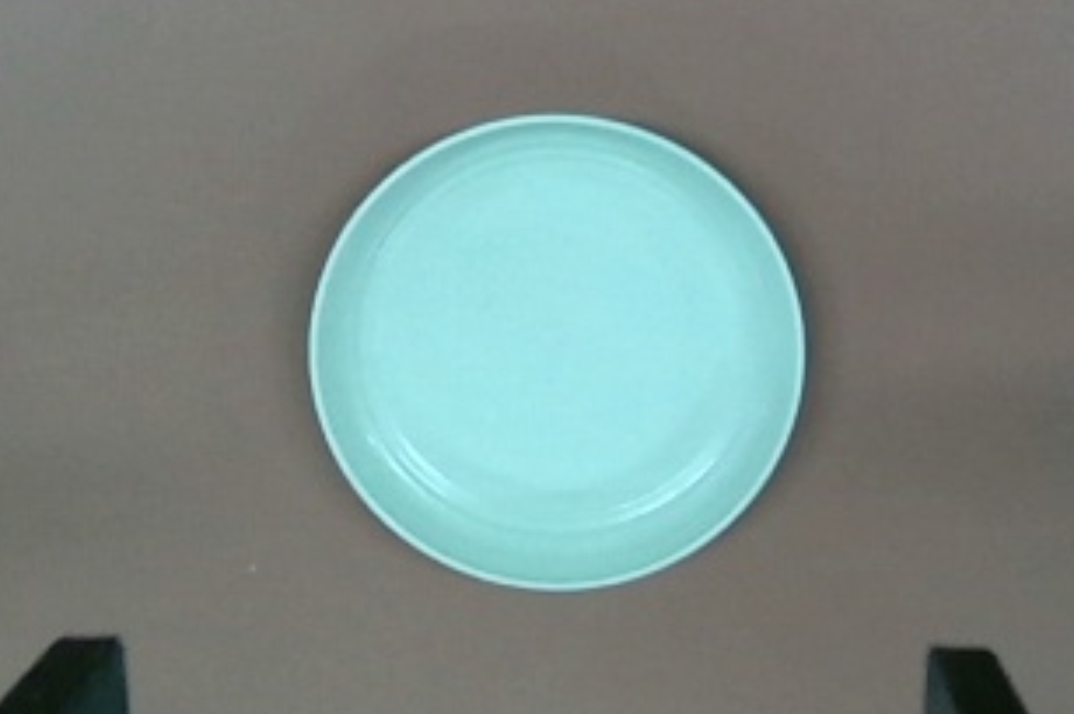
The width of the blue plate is 19.8 cm.
